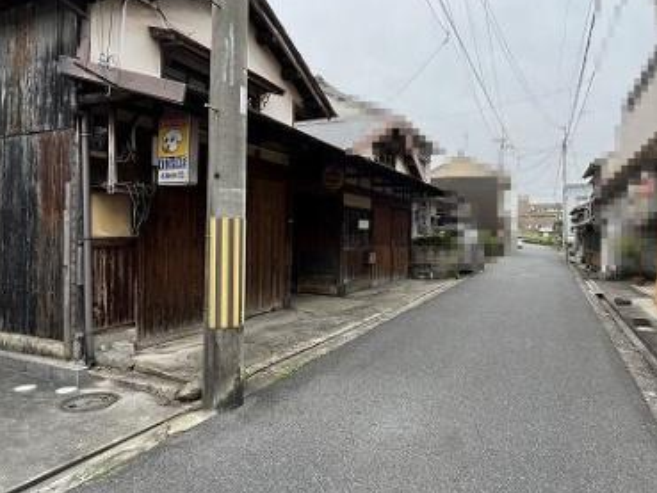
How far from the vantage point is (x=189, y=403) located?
5.07 m

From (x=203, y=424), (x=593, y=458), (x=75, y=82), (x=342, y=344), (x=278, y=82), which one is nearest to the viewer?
(x=593, y=458)

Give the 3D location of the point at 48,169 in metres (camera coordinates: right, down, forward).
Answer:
(-3.50, -0.98, 6.42)

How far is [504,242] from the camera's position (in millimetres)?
41355

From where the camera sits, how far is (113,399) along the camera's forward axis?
530 centimetres

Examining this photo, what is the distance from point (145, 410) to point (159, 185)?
10.5 ft

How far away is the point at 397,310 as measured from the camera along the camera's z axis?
36.1ft

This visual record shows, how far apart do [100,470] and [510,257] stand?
3701 cm

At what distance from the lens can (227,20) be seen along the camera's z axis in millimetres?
4824

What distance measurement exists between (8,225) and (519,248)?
172 ft

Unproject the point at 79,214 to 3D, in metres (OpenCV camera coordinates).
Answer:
(-2.99, -0.40, 6.13)

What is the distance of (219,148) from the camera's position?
4891 millimetres

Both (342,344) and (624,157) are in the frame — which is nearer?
(342,344)

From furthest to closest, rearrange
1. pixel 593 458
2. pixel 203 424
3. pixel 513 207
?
pixel 513 207, pixel 203 424, pixel 593 458

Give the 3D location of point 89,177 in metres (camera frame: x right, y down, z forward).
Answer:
(-2.90, -0.87, 6.20)

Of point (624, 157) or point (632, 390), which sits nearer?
point (632, 390)

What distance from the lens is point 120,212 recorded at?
259 inches

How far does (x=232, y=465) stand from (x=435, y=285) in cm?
1372

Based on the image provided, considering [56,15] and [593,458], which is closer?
[593,458]

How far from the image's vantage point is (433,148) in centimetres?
2682

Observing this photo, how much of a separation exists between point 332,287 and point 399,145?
937cm

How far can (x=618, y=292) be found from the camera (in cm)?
1418

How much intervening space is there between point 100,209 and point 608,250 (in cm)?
1999
